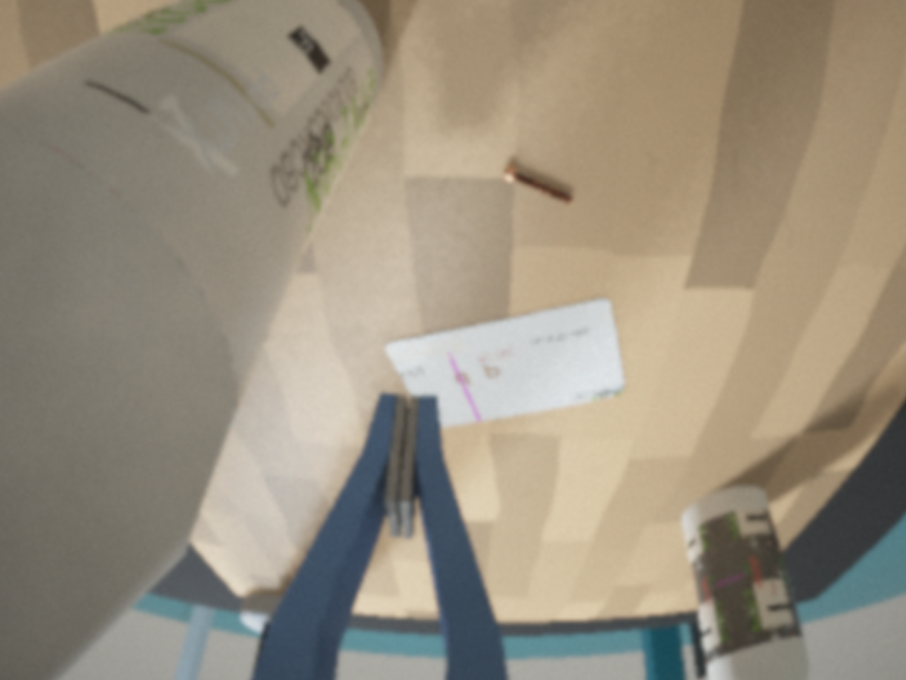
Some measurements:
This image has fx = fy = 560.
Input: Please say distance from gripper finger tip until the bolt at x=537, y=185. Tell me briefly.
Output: Something like 0.078 meters.
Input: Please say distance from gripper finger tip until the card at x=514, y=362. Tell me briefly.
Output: Something like 0.089 meters.
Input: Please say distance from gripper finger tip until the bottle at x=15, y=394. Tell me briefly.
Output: Something like 0.105 meters.
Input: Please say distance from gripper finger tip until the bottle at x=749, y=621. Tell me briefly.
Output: Something like 0.219 meters.
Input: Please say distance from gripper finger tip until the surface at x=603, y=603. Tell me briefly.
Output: Something like 0.363 meters.
